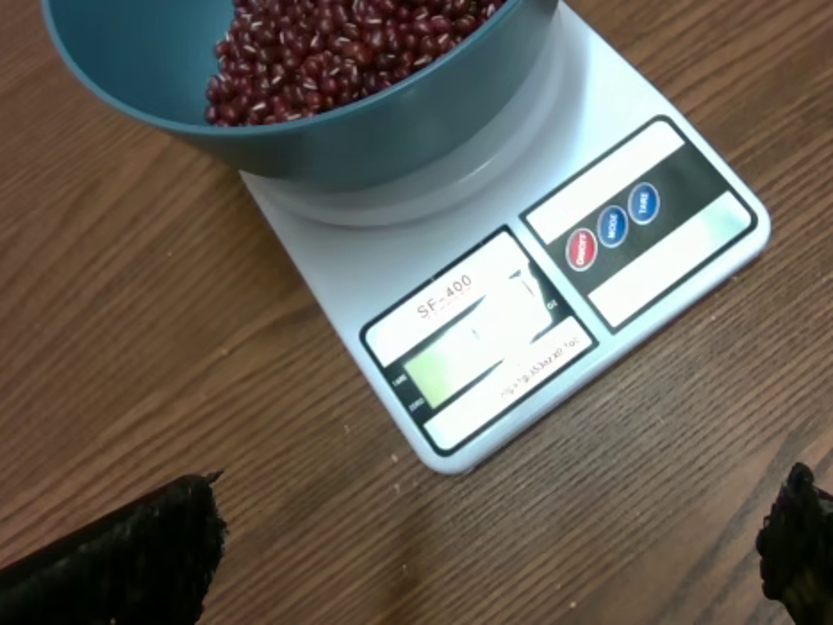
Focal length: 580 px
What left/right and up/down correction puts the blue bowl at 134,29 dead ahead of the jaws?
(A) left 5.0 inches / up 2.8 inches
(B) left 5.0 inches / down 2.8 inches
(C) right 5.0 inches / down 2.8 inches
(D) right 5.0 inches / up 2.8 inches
A
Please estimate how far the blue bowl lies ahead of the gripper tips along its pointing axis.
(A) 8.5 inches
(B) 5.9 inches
B
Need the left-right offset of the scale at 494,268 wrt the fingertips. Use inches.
left 0.1 inches
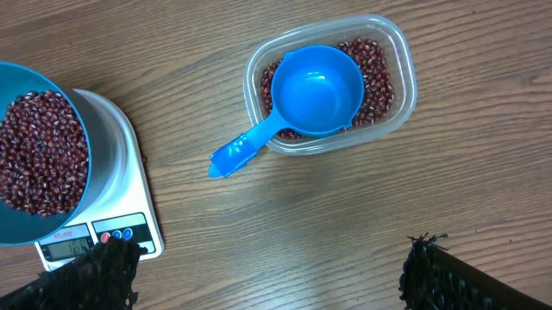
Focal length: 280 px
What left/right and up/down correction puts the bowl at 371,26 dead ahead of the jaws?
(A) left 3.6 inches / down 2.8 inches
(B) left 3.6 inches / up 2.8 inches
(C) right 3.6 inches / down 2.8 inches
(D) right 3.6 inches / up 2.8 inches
D
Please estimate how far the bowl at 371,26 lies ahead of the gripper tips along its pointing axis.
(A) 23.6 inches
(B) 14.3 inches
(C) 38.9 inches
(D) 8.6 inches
D
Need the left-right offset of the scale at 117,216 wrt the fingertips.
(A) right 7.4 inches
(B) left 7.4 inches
B
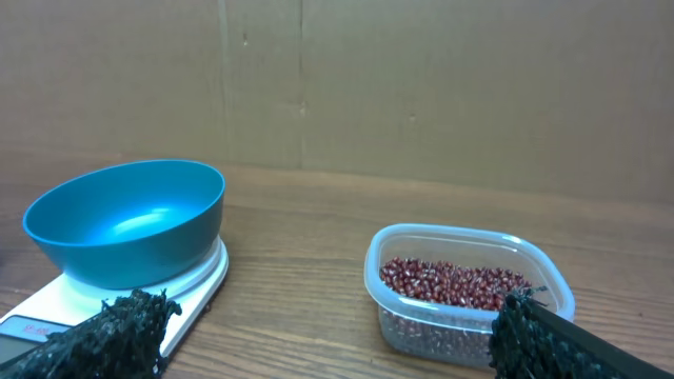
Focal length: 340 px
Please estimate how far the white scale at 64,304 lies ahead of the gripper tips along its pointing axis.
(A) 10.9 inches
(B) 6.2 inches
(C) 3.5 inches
B
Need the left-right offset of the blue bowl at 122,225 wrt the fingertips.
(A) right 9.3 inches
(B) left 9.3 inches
B
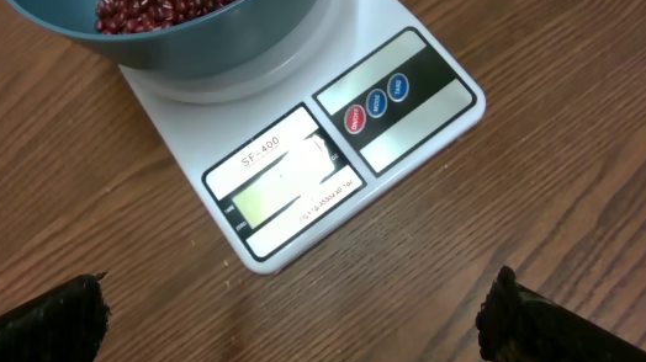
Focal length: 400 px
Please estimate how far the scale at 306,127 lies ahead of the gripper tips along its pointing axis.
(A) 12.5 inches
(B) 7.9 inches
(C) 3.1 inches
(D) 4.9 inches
D
